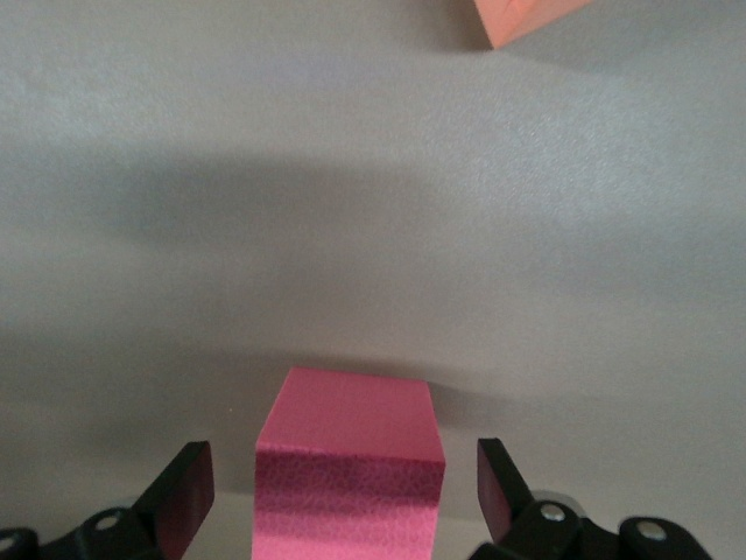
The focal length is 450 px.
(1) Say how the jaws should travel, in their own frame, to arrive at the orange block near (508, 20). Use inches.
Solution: 2.0 in right, 5.6 in up and 0.5 in back, relative to the hand.
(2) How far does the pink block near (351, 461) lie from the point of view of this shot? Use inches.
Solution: Somewhere near 5.4 in.
